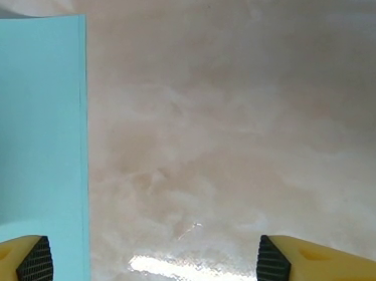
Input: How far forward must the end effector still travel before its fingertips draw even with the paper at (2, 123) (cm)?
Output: 9.8
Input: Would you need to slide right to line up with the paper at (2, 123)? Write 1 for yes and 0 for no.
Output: 0
